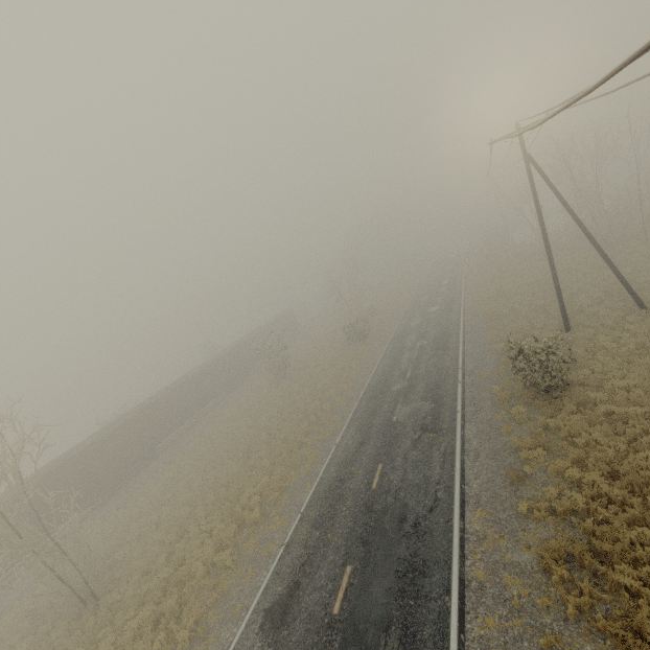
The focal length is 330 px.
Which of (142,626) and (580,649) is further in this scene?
(142,626)

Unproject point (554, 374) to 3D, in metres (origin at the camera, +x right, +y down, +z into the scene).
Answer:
(10.36, 2.26, 15.03)

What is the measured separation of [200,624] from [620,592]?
1365 cm

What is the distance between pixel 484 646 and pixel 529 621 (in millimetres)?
1285

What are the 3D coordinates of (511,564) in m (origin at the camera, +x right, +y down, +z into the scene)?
(5.42, 6.98, 9.68)

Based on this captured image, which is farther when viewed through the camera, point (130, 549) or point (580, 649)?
point (130, 549)

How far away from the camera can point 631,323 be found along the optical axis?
718 inches

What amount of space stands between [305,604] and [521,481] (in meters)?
8.58

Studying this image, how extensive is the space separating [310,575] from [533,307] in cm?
2378

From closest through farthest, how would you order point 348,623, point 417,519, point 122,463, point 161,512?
point 348,623
point 417,519
point 161,512
point 122,463

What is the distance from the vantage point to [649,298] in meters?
18.7

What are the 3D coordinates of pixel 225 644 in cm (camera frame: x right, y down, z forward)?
(-341, 1093, 1144)

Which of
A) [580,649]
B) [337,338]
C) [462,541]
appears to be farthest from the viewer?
[337,338]

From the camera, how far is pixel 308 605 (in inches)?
435

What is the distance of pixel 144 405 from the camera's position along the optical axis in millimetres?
31377

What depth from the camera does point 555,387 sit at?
602 inches

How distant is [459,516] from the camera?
11.7 metres

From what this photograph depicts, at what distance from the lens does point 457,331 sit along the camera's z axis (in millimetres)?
27822

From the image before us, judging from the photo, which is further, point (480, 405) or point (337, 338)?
point (337, 338)
